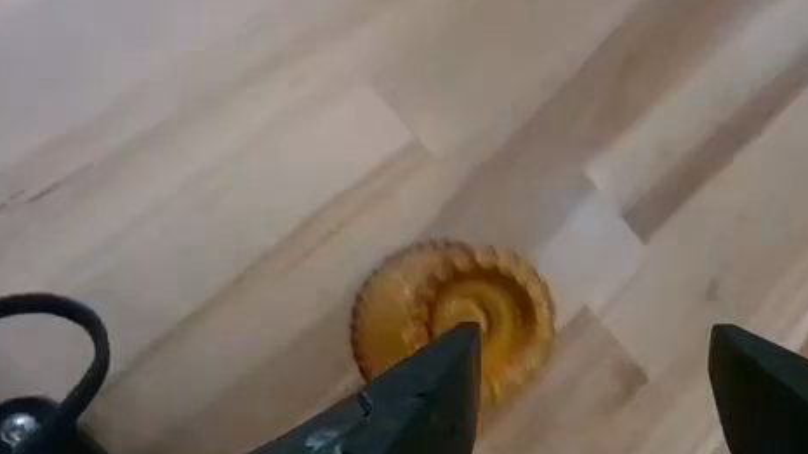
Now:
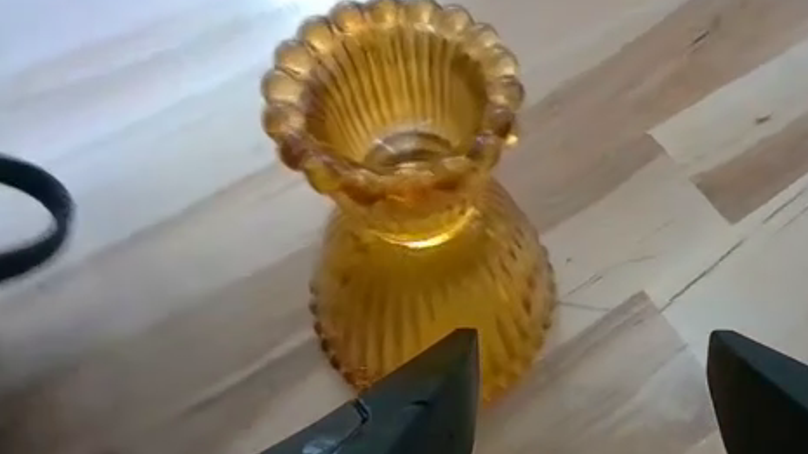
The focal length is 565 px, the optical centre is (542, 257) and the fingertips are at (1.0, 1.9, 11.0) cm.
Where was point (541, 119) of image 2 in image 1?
[496, 173]
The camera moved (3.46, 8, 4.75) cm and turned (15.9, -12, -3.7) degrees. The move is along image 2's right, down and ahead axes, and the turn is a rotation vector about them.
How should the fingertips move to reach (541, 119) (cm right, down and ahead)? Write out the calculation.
Same point in image 1: (496, 173)
Lens distortion: small
Corrected for the turn = (496, 173) rotated by (-15.9, 12, 3.7) degrees = (616, 332)
Disparity in y = 332 - 119 = 213 px
Pixels from centre = 332 - 257 = 75 px
Depth = (focal length * move down - pixels from centre * move ahead) / disparity = (565 * 8 - 75 * 4.75) / 213 = (4520 - 356.25) / 213 = 4163.75 / 213 = 19.5 cm
Right of the camera = (x - centre x) * depth / focal length = (541 - 542) * 19.5 / 565 = 0.0 cm
Down from the camera = (y - centre y) * depth / focal length = (119 - 257) * 19.5 / 565 = -4.8 cm
From the fingertips = (right, down, depth) - fingertips = (0.0, -4.8, 19.5) - (1.0, 1.9, 11.0) = (-1.0, -6.7, 8.5) cm
Between the fingers? no
